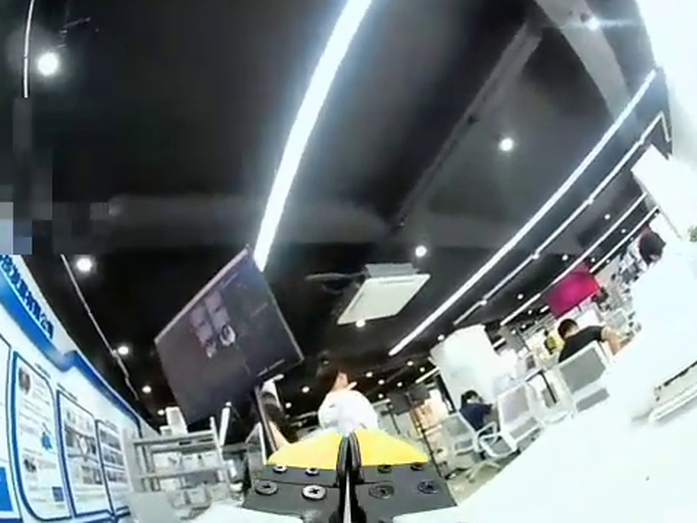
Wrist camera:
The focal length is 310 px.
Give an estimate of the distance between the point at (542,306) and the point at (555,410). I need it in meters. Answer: 5.770
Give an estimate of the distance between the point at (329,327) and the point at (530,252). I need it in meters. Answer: 3.534
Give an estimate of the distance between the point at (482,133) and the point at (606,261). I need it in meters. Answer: 4.928
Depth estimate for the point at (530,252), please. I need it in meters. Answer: 4.538
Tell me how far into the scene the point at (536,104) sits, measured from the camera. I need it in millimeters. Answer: 2335
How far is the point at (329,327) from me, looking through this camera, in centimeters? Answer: 428.8
